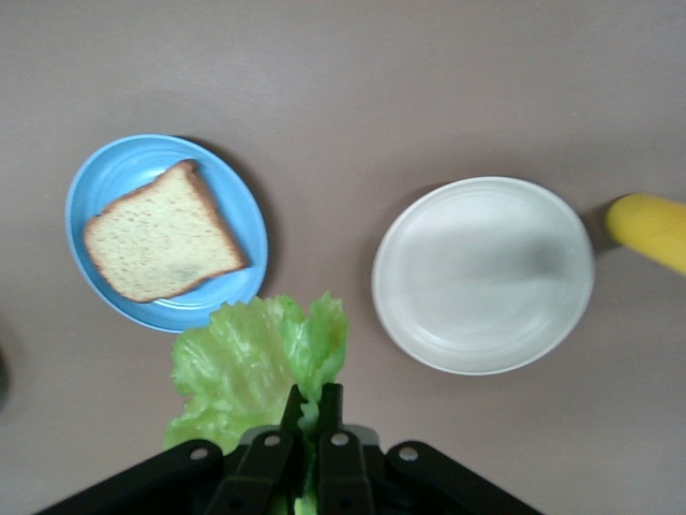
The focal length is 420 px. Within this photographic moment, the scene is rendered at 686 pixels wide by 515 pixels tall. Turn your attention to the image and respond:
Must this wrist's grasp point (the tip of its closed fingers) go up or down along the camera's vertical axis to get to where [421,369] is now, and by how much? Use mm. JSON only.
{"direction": "down", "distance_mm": 60}

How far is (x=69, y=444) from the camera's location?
53.2 centimetres

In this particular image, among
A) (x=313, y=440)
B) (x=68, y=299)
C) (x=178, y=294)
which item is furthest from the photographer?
(x=68, y=299)

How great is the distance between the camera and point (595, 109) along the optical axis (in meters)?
0.354

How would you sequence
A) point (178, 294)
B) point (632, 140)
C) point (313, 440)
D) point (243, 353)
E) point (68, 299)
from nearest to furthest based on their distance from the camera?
1. point (313, 440)
2. point (243, 353)
3. point (632, 140)
4. point (178, 294)
5. point (68, 299)

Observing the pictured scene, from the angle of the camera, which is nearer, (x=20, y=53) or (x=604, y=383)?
(x=20, y=53)

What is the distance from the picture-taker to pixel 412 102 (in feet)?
1.196

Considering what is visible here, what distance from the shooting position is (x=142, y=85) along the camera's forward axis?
380mm

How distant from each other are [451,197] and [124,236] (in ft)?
1.032

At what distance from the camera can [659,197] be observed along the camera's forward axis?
1.150 feet

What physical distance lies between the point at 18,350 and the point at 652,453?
0.744 m

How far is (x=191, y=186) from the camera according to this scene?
0.382 meters

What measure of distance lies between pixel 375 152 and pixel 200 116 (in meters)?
0.166

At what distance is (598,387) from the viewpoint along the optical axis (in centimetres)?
44.1

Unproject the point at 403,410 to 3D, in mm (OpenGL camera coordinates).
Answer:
(66, -172, -471)

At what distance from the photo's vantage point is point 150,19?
361mm

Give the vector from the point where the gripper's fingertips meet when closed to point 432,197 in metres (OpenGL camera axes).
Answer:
(0.087, 0.114, -0.202)

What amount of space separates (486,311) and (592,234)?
122 millimetres

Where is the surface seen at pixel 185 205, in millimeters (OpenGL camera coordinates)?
(-149, 50, -387)

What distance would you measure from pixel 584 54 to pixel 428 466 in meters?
0.370

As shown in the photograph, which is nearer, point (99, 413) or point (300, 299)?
point (300, 299)

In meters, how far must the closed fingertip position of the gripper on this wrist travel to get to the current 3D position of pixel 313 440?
0.036

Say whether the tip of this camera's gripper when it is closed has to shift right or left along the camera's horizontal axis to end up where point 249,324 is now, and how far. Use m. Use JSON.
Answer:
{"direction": "left", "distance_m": 0.031}

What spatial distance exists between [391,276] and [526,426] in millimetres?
243

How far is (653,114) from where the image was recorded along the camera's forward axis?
0.351m

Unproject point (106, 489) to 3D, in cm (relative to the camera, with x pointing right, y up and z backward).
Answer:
(-5.6, -5.4, -9.6)
